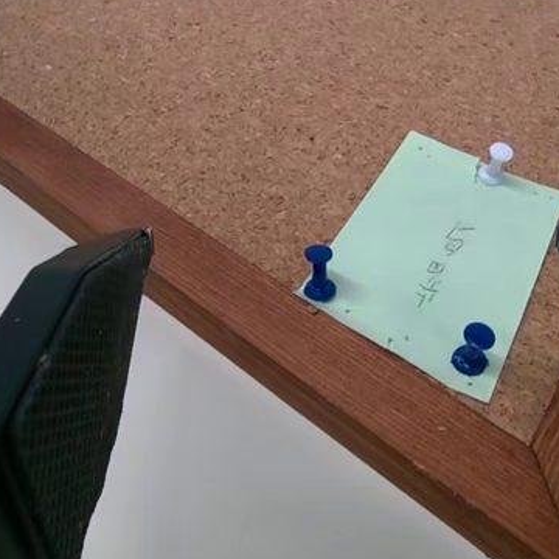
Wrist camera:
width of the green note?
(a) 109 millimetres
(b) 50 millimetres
(b)

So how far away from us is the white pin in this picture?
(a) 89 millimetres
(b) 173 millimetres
(b)

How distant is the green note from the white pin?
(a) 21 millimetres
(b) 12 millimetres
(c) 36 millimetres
(c)

